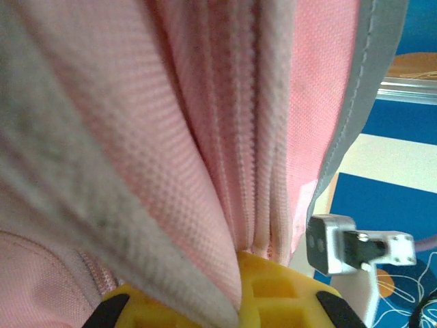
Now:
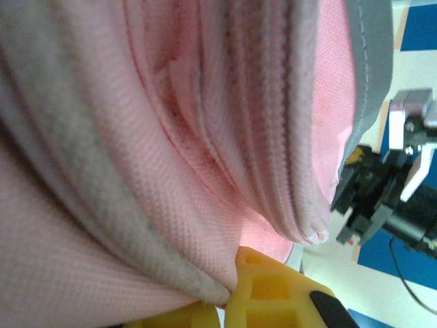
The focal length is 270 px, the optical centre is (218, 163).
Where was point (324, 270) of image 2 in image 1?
out of view
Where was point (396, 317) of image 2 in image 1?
out of view
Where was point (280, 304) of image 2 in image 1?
on the gripper
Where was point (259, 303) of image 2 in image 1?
on the gripper
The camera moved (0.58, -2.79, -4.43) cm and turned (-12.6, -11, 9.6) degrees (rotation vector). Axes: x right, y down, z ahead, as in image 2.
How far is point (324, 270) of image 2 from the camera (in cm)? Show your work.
In image 1: out of view, so can't triangulate
Estimated depth ≈ 73.2 cm
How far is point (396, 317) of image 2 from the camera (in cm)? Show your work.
In image 1: out of view, so can't triangulate
Estimated depth ≈ 65.0 cm
